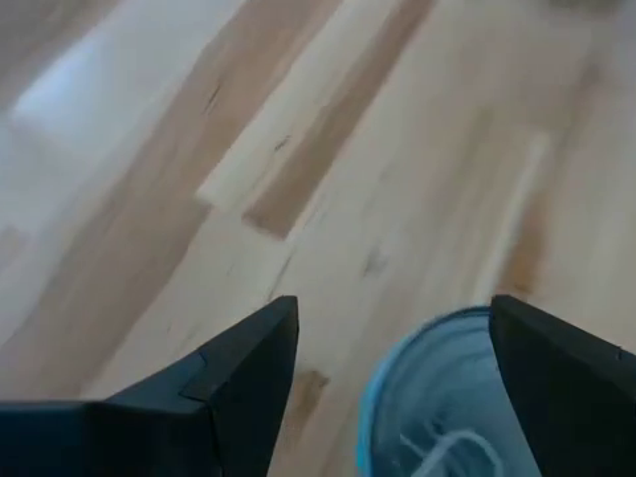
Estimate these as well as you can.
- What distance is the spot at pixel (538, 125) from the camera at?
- 20.8 cm
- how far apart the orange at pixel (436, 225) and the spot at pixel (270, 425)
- Not visible
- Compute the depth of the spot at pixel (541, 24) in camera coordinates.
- 23.3 cm
